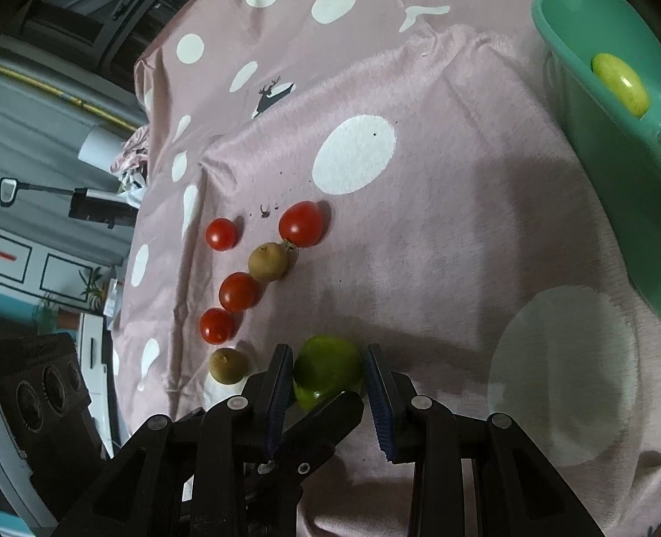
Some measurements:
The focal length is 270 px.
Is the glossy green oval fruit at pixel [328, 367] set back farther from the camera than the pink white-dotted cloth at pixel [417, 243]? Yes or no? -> No.
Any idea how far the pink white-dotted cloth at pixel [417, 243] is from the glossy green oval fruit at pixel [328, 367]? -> About 7.4 centimeters.
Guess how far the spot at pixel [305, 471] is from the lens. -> 7.4 centimeters from the camera.
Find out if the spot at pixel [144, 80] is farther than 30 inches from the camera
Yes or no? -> No.
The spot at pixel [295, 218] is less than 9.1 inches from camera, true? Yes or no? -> Yes.
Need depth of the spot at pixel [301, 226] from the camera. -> About 16.0 centimeters from the camera.
